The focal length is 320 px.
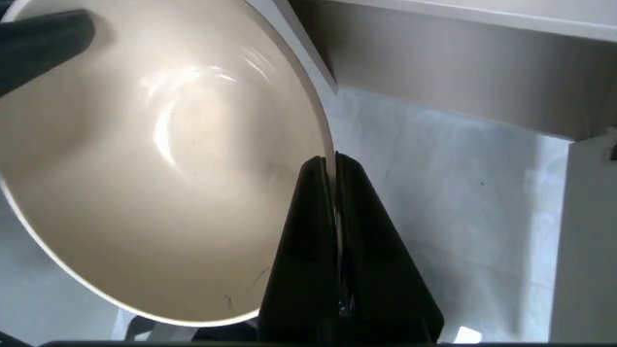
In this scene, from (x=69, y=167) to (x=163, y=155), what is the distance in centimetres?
4.4

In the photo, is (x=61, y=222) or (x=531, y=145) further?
(x=531, y=145)

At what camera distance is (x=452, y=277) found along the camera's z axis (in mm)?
634

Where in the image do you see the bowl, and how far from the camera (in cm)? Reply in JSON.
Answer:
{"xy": [163, 165], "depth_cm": 18.1}

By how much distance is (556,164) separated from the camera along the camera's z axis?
1.857 feet

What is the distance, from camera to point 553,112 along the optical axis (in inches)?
17.67

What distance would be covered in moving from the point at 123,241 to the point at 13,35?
10.1cm

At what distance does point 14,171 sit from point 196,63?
9.4 centimetres

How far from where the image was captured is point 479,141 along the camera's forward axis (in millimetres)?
606

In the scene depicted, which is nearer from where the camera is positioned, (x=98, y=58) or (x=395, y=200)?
(x=98, y=58)

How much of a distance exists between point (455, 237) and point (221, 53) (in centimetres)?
61.0

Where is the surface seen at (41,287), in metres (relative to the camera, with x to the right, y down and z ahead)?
(-0.552, 0.235, 0.650)

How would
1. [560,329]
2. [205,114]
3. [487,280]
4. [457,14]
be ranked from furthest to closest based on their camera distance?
[487,280]
[560,329]
[457,14]
[205,114]

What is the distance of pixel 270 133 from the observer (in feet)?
0.53

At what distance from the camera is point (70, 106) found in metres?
0.15

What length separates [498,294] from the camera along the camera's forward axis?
23.98 inches

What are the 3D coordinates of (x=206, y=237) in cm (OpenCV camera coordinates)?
(-5.7, 3.6, 17.6)

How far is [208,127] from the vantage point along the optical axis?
174mm
